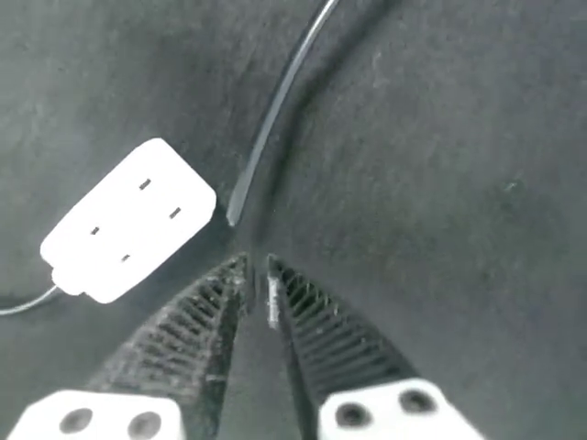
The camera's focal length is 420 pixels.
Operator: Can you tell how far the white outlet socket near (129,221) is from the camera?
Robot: 125mm
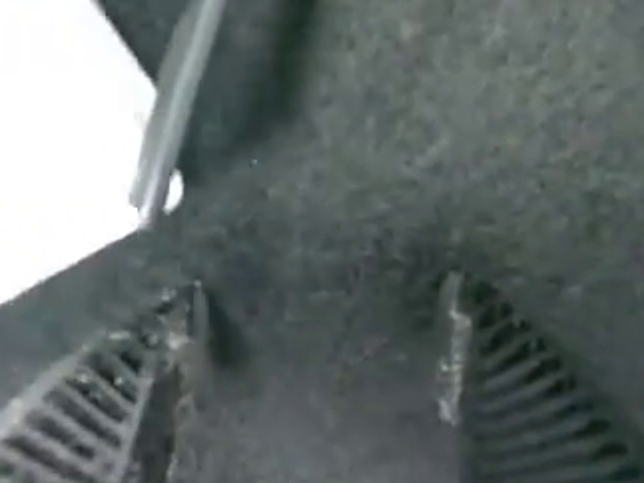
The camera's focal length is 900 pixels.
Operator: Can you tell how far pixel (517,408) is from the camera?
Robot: 103mm
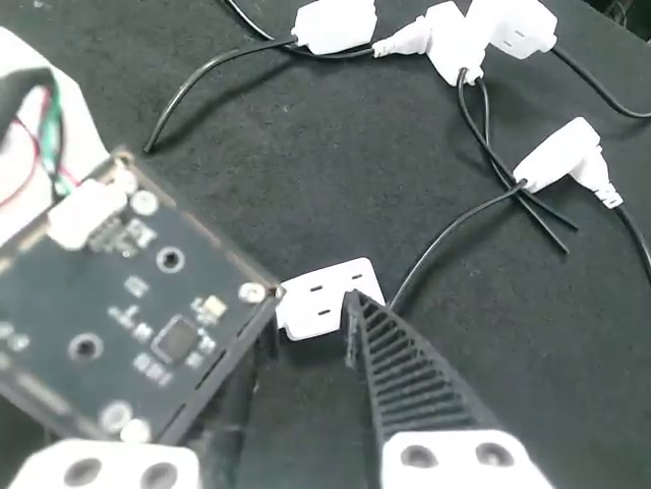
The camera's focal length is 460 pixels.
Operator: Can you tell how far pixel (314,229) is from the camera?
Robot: 249mm
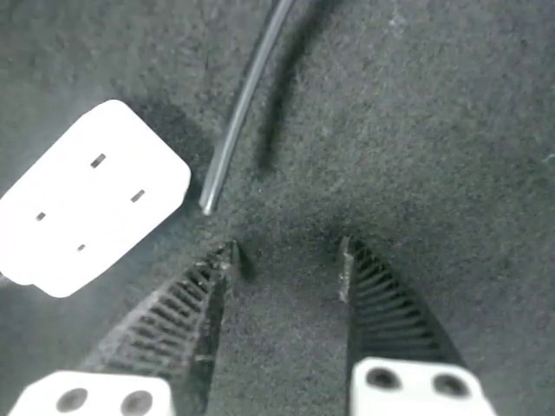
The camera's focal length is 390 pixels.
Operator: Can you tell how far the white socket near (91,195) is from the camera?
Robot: 115mm
